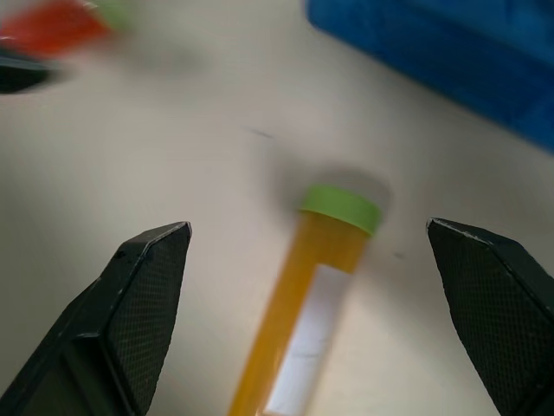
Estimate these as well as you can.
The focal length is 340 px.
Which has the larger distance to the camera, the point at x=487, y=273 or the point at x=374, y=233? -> The point at x=374, y=233.
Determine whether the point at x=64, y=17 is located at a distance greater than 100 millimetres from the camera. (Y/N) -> Y.
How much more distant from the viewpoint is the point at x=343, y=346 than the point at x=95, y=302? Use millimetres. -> 87 millimetres.
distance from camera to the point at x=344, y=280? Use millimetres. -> 142 millimetres.
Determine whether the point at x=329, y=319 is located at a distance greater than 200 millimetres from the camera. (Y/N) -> N.
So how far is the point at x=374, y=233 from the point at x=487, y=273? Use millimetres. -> 85 millimetres.
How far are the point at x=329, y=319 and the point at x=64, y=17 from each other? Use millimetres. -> 198 millimetres.
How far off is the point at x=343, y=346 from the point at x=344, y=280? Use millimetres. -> 30 millimetres.
